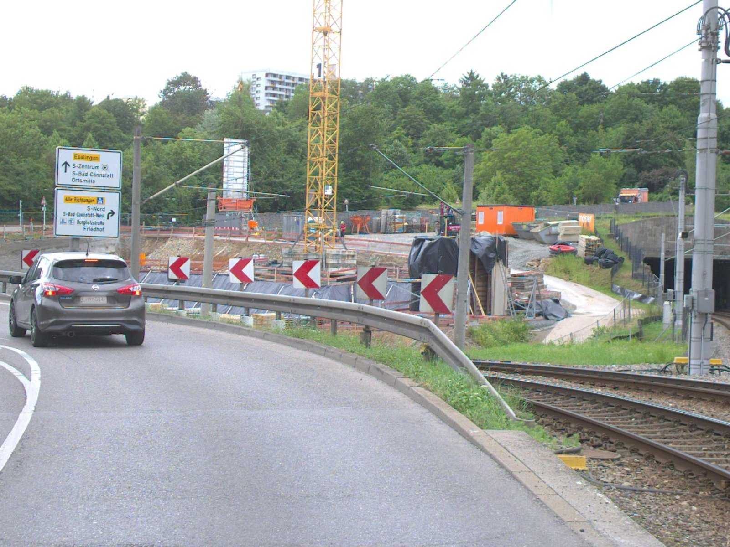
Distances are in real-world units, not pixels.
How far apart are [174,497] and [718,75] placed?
80.8 ft

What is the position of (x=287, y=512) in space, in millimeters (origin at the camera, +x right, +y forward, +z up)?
(-495, 10000, -1520)

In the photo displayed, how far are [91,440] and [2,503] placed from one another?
349 centimetres

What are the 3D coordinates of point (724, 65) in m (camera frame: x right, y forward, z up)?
(7.56, 32.87, 4.35)

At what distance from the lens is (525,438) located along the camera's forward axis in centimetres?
1472

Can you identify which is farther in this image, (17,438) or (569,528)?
(17,438)

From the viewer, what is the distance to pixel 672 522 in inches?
426

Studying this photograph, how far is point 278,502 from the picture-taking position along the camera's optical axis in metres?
10.4

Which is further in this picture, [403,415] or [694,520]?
[403,415]

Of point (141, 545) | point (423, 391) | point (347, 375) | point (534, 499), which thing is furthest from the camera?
point (347, 375)

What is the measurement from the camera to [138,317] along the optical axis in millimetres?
24341

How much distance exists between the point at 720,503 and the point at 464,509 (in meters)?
2.75

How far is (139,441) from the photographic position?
44.8 ft

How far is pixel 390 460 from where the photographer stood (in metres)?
12.7

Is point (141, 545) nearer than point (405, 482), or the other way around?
point (141, 545)

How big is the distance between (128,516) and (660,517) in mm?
3821

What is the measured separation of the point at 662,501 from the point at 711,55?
73.7ft

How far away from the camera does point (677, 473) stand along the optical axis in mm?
13811

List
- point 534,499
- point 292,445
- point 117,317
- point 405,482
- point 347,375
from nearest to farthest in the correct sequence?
point 534,499 < point 405,482 < point 292,445 < point 347,375 < point 117,317

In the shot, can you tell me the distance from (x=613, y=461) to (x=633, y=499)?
248 cm

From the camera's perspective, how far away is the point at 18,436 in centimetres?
1408

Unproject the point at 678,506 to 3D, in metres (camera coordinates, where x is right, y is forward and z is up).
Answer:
(2.36, 11.78, -1.74)

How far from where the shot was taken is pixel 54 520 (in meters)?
9.59
